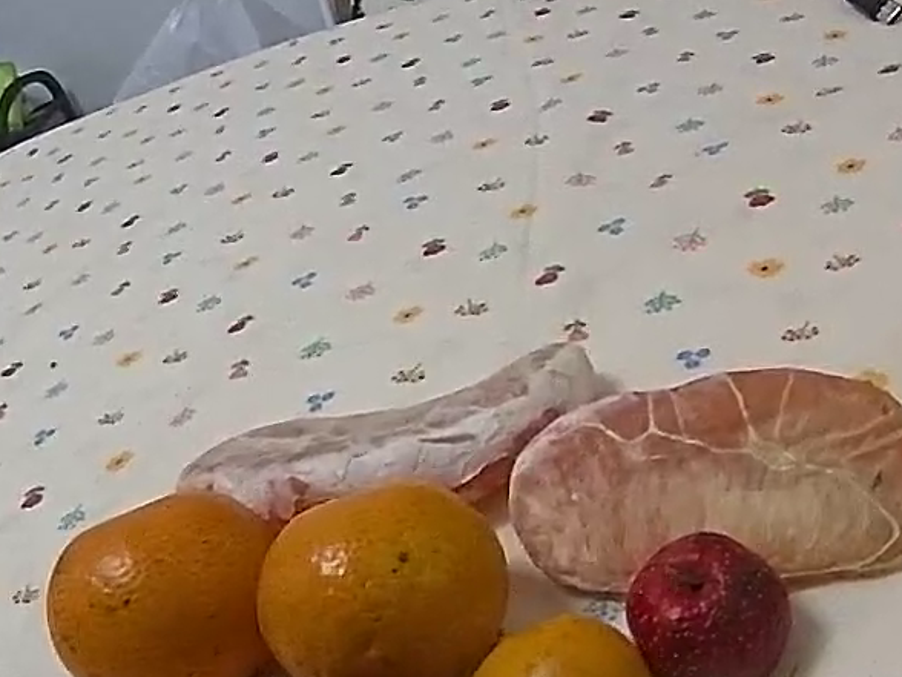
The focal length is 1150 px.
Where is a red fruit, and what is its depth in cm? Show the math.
Position in the image: (711, 614)
Edge pixels: (640, 650), (782, 579)
Size in the image = √((782 - 640)² + (650 - 579)²) = 159 px
True size ≈ 2.3 cm
Distance = focal length × true size / size in the image = 1150 × 2.3 / 159 = 16.6 cm
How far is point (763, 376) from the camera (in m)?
0.183
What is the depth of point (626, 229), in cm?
27.2
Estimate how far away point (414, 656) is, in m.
0.170
